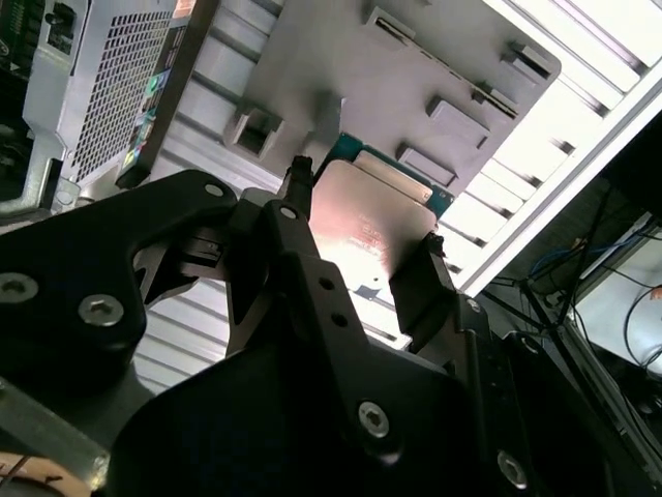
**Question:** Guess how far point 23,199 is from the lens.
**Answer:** 23.8 centimeters

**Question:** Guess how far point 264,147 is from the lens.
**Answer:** 33.1 centimeters

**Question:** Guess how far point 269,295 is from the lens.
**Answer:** 9.1 centimeters

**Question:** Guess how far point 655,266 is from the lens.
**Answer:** 126.2 centimeters

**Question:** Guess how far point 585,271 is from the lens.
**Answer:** 117.1 centimeters

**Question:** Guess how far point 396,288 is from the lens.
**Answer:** 15.0 centimeters

